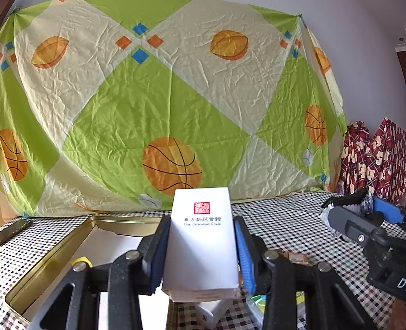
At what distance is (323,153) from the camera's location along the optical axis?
1.953 ft

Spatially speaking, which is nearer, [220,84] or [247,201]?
[220,84]

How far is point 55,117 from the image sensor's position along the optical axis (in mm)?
350

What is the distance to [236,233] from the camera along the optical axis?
0.335 ft

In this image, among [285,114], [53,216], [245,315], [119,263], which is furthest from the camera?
[285,114]

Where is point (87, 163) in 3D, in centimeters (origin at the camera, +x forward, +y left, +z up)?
(40.3, 29.8, 0.8)

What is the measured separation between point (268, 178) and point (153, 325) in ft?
1.66

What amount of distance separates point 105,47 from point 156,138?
1.012ft

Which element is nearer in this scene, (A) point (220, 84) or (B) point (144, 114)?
(B) point (144, 114)

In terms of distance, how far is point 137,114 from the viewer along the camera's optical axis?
1.371 ft

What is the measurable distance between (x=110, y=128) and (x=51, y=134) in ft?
0.61

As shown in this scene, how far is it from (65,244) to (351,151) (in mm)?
1032

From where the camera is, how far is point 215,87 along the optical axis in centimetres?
47.0

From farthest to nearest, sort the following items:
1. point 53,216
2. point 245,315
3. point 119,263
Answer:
point 53,216
point 245,315
point 119,263

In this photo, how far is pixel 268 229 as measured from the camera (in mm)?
369

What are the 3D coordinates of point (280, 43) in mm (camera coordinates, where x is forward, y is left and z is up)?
(525, -291, 464)

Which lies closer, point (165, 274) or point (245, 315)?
point (165, 274)

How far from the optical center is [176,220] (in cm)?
10.9

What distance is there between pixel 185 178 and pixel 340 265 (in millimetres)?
407

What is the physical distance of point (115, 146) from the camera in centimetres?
41.3

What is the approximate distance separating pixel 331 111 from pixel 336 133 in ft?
0.35

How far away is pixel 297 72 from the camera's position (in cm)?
54.9

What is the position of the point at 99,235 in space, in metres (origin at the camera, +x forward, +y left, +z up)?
(0.308, 0.212, -0.143)
